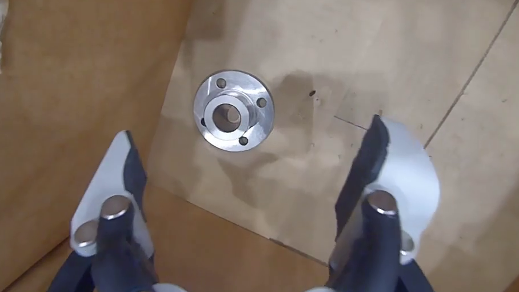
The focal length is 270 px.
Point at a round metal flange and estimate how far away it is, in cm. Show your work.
Location: (233, 106)
Edge pixels: (193, 110), (274, 110)
Span in pixels = 274 - 193 = 81 px
True span ≈ 5.5 cm
Depth = focal length × true span / span in pixels = 270 × 5.5 / 81 = 18.3 cm
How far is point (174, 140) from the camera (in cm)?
20.4
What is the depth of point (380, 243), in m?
0.070
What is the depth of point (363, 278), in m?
0.064
